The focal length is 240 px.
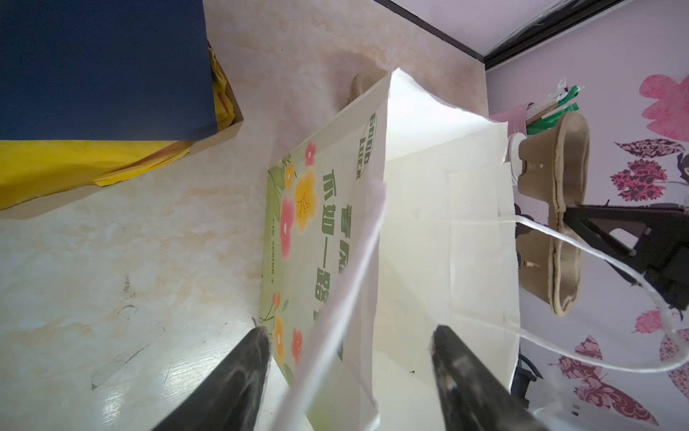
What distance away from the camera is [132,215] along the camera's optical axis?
259 millimetres

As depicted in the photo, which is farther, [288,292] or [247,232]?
[247,232]

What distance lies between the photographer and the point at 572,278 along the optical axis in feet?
0.97

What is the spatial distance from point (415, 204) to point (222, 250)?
0.793 feet

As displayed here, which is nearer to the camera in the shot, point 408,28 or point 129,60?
point 129,60

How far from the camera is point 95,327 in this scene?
0.784 feet

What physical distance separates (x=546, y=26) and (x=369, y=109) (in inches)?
32.52

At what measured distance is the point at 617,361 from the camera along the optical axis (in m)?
0.57

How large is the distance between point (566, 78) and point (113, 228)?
0.96 metres

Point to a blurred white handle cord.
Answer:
(354, 262)

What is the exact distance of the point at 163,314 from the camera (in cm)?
26.9

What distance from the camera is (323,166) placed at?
7.53 inches

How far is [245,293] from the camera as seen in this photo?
317 millimetres

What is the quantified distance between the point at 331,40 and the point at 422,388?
0.48 m

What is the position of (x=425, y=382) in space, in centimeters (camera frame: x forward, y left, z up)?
(22.6, -7.2, -15.5)

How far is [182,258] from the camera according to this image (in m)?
0.28

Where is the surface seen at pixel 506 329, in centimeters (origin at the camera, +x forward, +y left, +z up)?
(17.4, -11.4, -8.4)

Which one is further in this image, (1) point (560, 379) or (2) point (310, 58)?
(1) point (560, 379)
